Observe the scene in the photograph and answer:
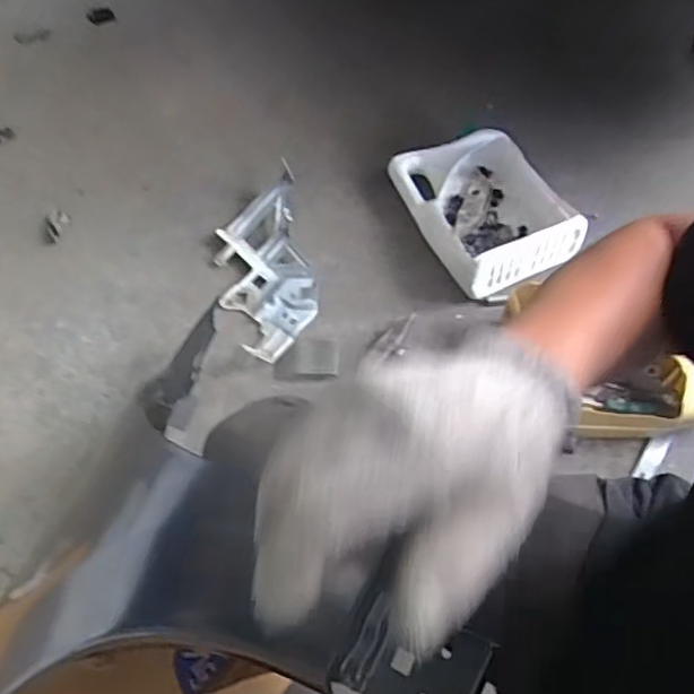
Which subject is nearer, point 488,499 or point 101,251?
point 488,499

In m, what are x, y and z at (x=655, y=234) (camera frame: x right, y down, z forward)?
(0.196, -0.071, 0.404)

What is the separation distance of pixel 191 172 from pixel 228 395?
48.2 centimetres

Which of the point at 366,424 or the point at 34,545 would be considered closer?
the point at 366,424

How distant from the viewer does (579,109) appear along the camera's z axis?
1.27 metres

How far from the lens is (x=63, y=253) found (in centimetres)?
108.1

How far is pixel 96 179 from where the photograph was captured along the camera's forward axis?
116.1 cm

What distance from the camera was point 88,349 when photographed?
39.25 inches

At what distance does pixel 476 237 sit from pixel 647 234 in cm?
66.3

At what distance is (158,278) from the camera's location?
1.07 meters

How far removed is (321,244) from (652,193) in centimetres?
62.4

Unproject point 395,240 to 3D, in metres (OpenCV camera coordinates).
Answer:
(0.082, -0.182, 1.083)

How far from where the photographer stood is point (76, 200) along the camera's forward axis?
1.13 metres

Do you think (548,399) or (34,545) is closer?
(548,399)

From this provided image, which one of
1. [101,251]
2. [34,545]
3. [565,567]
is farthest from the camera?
[101,251]

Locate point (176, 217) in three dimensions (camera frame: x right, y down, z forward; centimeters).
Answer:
(-30.1, -22.9, 112.6)

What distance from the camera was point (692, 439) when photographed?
0.90m

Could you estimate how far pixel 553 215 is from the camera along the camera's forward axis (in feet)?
3.55

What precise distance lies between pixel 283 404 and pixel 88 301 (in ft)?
2.16

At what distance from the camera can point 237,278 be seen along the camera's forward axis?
1.05 metres

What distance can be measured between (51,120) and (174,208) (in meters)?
0.32

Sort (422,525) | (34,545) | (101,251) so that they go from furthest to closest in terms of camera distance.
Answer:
1. (101,251)
2. (34,545)
3. (422,525)

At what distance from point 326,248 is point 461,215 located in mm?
235
